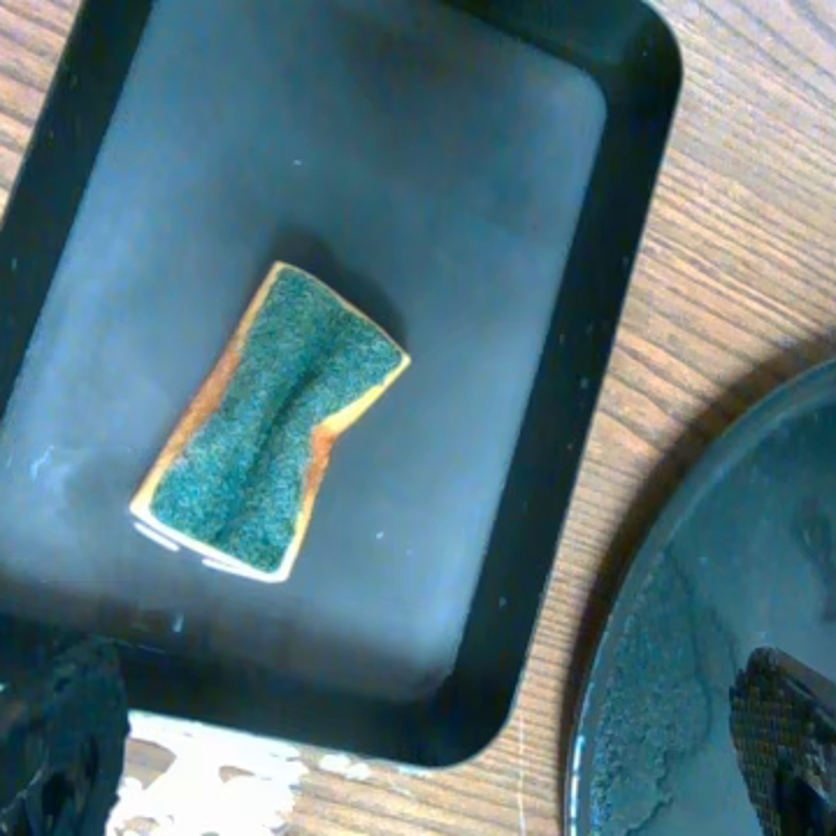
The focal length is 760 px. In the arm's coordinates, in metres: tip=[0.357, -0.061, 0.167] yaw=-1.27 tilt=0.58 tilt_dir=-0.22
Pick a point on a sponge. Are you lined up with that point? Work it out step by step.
Sponge: at (314, 361)
Spot straight below the gripper: (281, 545)
Error right in the picture ≈ 0.010 m
Error up in the picture ≈ 0.058 m
Picture right, in the arm's axes = (cos(yaw), sin(yaw)) = (cos(-1.27), sin(-1.27)) = (0.296, -0.955)
Picture up, in the arm's axes = (-sin(yaw), cos(yaw)) = (0.955, 0.296)
Move = error right × picture right + error up × picture up = 0.010 × (0.296, -0.955) + 0.058 × (0.955, 0.296) = (0.058, 0.008) m
New position = tip + move = (0.357, -0.061) + (0.058, 0.008) = (0.415, -0.053) m
Distance to move = √(0.058² + 0.008²) = 0.059 m
Lined up (within 0.02 m)? 0.059 ≥ 0.02, so no
